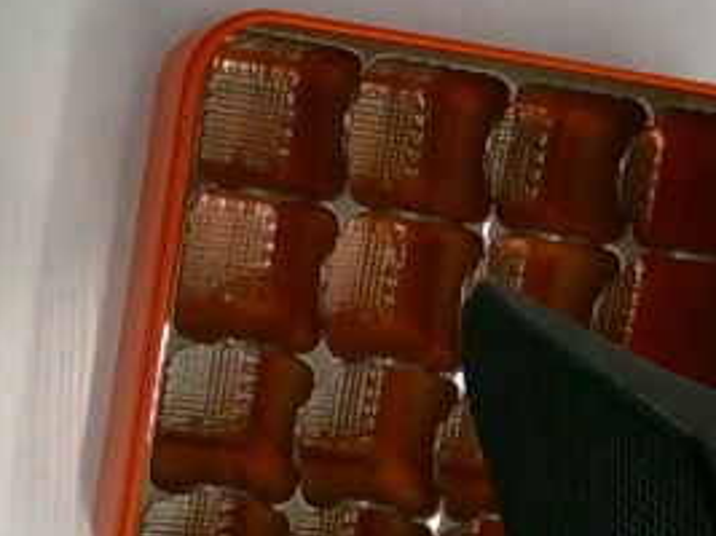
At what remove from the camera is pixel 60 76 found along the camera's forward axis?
31.0cm

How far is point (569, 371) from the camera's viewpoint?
122 millimetres

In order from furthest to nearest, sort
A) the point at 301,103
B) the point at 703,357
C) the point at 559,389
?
the point at 703,357, the point at 301,103, the point at 559,389

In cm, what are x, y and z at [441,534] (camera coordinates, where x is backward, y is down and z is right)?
(-32.4, 7.8, 2.3)

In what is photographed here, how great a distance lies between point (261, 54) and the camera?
0.976 ft

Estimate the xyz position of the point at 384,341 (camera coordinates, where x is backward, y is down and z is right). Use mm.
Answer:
(-316, 21, 7)

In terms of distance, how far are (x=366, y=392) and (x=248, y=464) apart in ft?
0.13

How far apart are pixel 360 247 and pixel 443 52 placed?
6.3 centimetres

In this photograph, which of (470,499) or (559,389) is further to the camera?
(470,499)

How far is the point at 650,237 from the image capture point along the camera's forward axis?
32.6cm

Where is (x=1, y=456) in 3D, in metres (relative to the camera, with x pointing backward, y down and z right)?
(-0.322, 0.060, -0.111)

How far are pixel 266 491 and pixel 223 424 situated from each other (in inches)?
0.88

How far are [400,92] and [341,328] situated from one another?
0.07m

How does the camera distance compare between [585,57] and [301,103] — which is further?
[585,57]

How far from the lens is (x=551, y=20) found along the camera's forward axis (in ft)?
1.17

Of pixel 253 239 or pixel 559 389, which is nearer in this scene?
pixel 559 389

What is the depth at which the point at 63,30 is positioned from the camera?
1.010 ft

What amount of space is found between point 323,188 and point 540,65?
6.9 cm

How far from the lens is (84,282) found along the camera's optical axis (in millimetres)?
322

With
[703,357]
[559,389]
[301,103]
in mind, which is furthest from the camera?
[703,357]

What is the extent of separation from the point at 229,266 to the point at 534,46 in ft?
0.42

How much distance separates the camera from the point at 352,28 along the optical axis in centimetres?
27.9

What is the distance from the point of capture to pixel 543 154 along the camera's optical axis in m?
0.32
